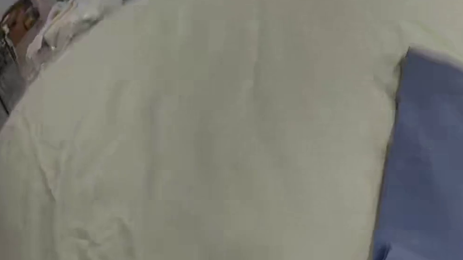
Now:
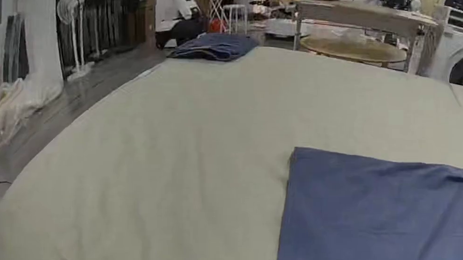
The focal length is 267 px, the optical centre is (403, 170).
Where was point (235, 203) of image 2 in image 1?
[311, 115]
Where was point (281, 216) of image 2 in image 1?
[387, 148]
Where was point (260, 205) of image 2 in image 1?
[352, 125]
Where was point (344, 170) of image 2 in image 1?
out of view
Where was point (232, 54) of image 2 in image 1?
out of view
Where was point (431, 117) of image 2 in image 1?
out of view
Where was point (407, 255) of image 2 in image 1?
out of view
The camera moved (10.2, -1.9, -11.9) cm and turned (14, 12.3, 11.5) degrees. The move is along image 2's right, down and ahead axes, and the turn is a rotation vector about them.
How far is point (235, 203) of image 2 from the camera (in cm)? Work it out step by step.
In image 1: (311, 115)
Lens distortion: too large to triangulate
Depth by eye ≈ 31.0 cm
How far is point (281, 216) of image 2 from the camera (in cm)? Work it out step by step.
In image 1: (387, 148)
Lens distortion: too large to triangulate
Depth by eye ≈ 31.9 cm
